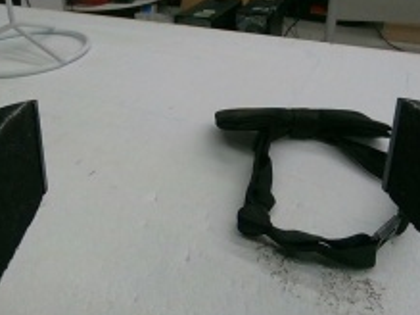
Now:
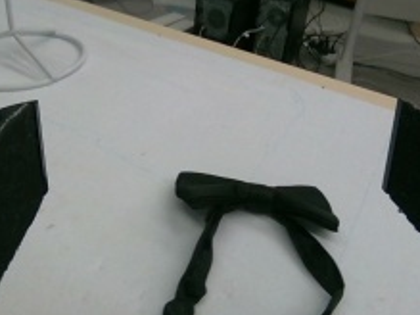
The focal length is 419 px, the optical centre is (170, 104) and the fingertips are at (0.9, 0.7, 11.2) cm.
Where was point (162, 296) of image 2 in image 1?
[229, 213]
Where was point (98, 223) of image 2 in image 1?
[142, 165]
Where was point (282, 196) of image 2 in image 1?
[328, 116]
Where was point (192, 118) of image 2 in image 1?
[212, 76]
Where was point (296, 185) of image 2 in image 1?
[337, 109]
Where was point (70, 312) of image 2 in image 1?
[134, 238]
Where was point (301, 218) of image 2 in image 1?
[350, 135]
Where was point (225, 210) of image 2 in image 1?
[272, 136]
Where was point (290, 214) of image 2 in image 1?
[339, 131]
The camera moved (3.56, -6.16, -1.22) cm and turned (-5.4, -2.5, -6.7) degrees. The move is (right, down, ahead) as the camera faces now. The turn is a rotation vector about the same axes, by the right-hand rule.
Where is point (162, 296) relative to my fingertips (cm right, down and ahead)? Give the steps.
Match in image 1: (229, 213)
Lens distortion: small
With the camera's turn undone = (229, 213) rotated by (5.4, 2.5, 6.7) degrees = (236, 179)
Shift in y = 179 - 296 = -117 px
Pixels from centre = 179 - 104 = 75 px
Depth = (focal length · move down - pixels from centre · move ahead) / shift = (419 · (-6.16) - 75 · (-1.22)) / (-117) = (-2581.04 - (-91.5)) / (-117) = -2489.54 / (-117) = 21.3 cm
Right of the camera = (x - centre x) · depth / focal length = (162 - 170) · 21.3 / 419 = -0.4 cm
Down from the camera = (y - centre y) · depth / focal length = (296 - 104) · 21.3 / 419 = 9.8 cm
From the fingertips = (right, down, depth) - fingertips = (-0.4, 9.8, 21.3) - (0.9, 0.7, 11.2) = (-1.3, 9.1, 10.1) cm
Between the fingers? no
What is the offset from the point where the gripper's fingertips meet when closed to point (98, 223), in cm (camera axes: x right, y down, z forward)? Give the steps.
Match in image 1: (142, 165)
Lens distortion: small
With the camera's turn undone = (142, 165) rotated by (5.4, 2.5, 6.7) degrees = (156, 123)
Shift in y = 123 - 223 = -100 px
Pixels from centre = 123 - 104 = 19 px
Depth = (focal length · move down - pixels from centre · move ahead) / shift = (419 · (-6.16) - 19 · (-1.22)) / (-100) = (-2581.04 - (-23.18)) / (-100) = -2557.86 / (-100) = 25.6 cm
Right of the camera = (x - centre x) · depth / focal length = (98 - 170) · 25.6 / 419 = -4.4 cm
Down from the camera = (y - centre y) · depth / focal length = (223 - 104) · 25.6 / 419 = 7.3 cm
From the fingertips = (right, down, depth) - fingertips = (-4.4, 7.3, 25.6) - (0.9, 0.7, 11.2) = (-5.3, 6.6, 14.4) cm
Between the fingers? no
